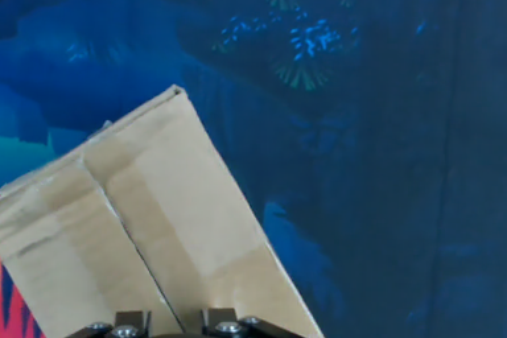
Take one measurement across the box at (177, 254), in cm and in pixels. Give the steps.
Physical size ≈ 9.5 cm
Edges: (44, 330), (251, 213)
Size in pixels = √((251 − 44)² + (330 − 213)²) = 238 px
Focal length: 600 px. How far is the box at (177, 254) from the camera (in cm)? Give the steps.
Depth = focal length × physical size / size in pixels = 600 × 9.5 / 238 = 23.9 cm
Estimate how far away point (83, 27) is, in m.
0.407
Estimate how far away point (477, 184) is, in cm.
40.5
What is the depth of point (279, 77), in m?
0.406
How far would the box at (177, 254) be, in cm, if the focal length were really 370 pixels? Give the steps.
Depth = focal length × physical size / size in pixels = 370 × 9.5 / 238 = 14.8 cm
